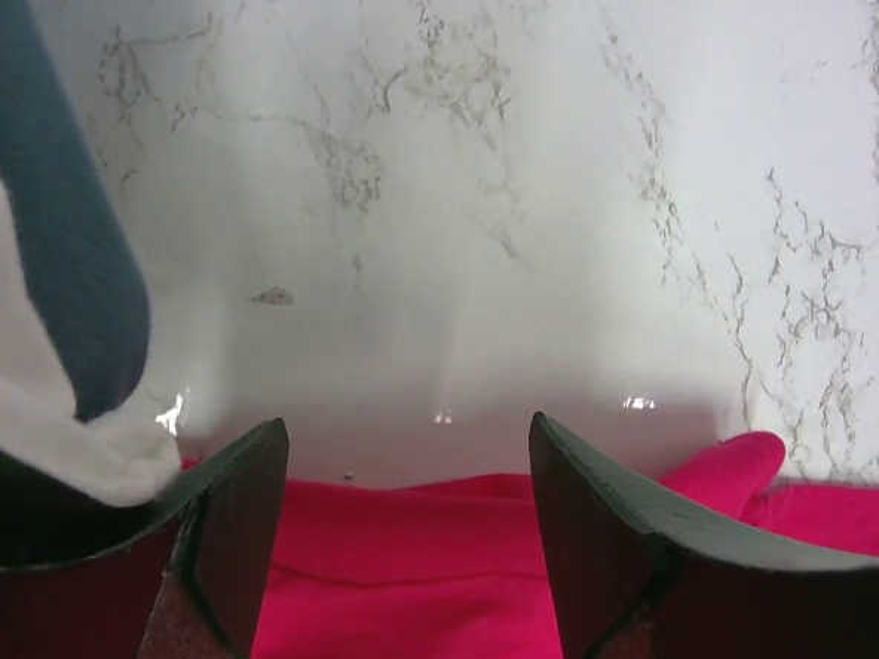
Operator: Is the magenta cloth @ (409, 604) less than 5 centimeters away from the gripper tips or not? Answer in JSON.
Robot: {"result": false}
